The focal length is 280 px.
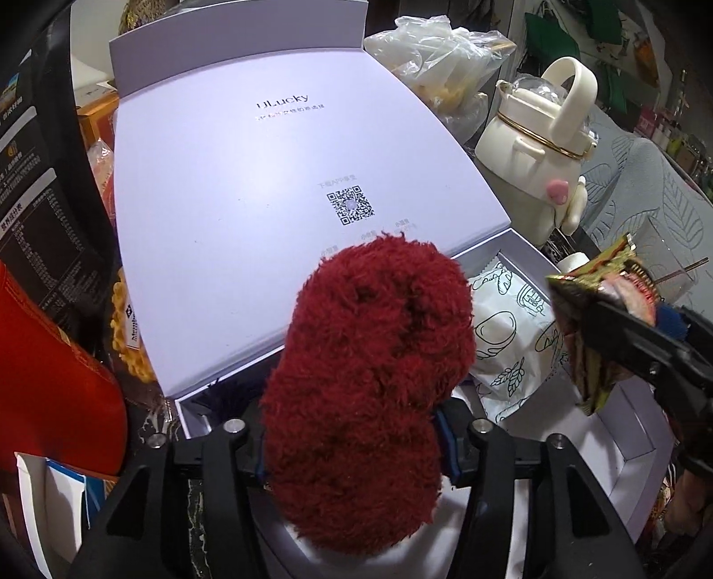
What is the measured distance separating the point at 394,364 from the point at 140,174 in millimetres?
151

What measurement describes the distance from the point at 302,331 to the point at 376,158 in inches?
4.44

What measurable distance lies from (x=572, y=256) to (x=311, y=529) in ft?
0.94

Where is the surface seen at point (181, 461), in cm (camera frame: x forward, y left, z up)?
(5.9, 5.4, -5.2)

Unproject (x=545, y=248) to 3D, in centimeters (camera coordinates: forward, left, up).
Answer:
(25.1, -20.9, 4.8)

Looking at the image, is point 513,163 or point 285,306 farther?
point 513,163

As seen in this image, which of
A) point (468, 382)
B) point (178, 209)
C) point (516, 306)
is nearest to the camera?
point (178, 209)

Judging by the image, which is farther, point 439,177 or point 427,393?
point 439,177

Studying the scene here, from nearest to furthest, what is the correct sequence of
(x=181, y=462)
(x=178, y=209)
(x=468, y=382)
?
1. (x=181, y=462)
2. (x=178, y=209)
3. (x=468, y=382)

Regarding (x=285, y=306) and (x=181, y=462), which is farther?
(x=285, y=306)

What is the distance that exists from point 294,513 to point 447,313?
0.08 meters

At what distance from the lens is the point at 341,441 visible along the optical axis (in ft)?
0.22

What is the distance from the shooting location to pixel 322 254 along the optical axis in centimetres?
11.8

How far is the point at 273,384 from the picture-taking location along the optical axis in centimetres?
7.6

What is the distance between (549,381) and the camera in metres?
0.15

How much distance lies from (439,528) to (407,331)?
0.12 meters

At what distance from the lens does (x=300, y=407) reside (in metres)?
0.07

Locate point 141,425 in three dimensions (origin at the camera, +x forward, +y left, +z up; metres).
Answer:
(0.117, 0.136, -0.084)

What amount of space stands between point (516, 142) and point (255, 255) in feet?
0.61

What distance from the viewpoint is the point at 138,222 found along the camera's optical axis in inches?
3.77

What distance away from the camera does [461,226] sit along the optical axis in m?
0.15

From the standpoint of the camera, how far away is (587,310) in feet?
0.25

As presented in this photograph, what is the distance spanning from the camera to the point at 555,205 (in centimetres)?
16.1
